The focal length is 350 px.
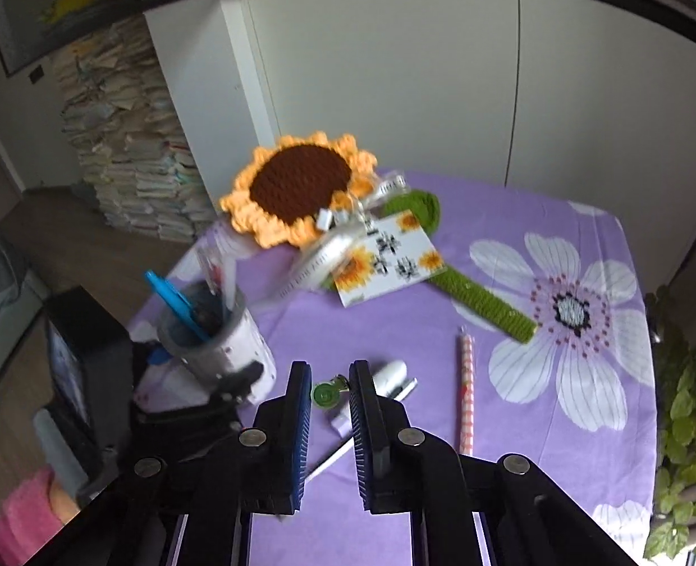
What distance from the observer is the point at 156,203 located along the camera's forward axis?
1.199 meters

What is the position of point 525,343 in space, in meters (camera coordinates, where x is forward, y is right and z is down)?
(0.292, 0.167, 0.056)

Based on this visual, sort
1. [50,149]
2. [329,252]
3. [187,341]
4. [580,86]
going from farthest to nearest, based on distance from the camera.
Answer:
[50,149] > [580,86] > [329,252] > [187,341]

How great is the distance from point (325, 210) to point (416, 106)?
39.3 centimetres

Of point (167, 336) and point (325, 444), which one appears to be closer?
point (167, 336)

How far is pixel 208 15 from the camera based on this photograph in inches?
19.77

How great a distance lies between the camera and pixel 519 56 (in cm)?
46.0

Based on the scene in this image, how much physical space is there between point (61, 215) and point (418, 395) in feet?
8.392

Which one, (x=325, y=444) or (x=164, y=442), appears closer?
(x=164, y=442)

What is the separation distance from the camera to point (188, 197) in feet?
3.571

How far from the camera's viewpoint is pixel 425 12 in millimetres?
460

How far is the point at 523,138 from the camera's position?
1.889ft

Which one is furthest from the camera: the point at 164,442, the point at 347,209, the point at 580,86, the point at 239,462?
the point at 580,86

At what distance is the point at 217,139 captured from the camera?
0.754m

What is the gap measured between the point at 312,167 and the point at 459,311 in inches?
9.34

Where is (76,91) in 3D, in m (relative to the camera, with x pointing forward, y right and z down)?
(0.865, -1.027, -0.741)

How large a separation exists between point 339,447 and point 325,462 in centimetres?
1.7

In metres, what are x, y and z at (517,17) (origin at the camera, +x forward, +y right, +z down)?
(0.405, 0.297, -0.447)

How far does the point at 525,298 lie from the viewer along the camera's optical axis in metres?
0.332

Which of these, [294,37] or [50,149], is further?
[50,149]

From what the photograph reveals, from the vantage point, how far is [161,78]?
736 millimetres

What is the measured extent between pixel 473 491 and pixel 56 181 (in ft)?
10.637

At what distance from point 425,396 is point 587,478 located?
16.8cm
